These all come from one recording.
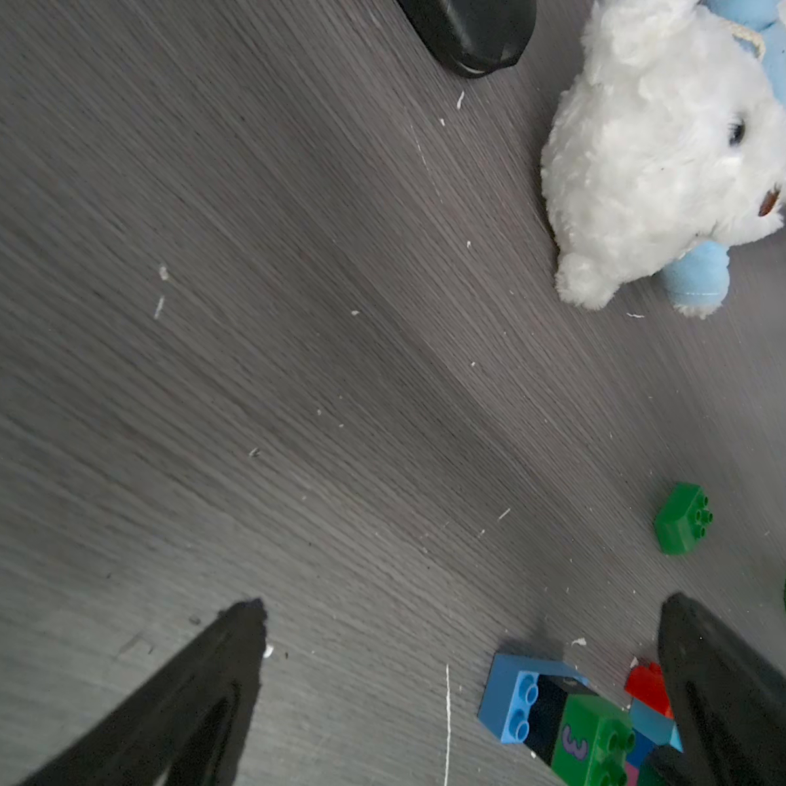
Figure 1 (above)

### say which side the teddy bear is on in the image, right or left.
right

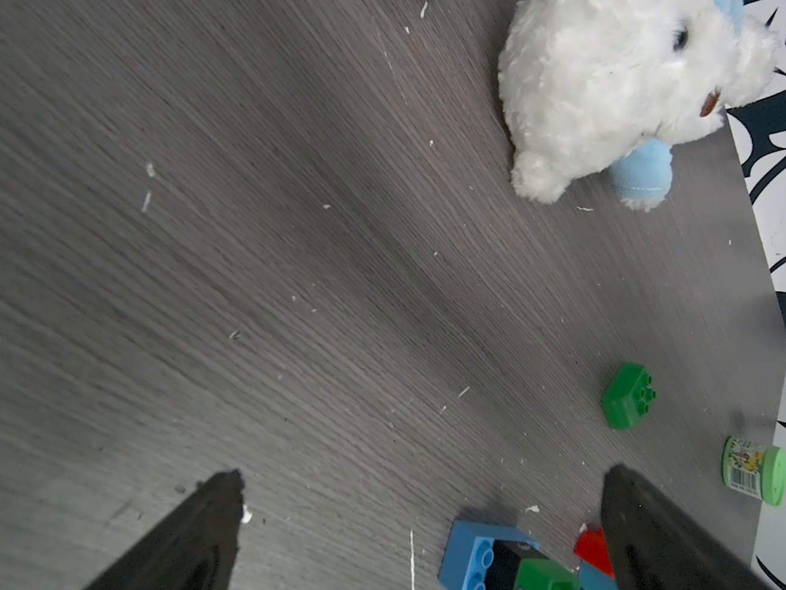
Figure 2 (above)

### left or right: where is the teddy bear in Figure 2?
right

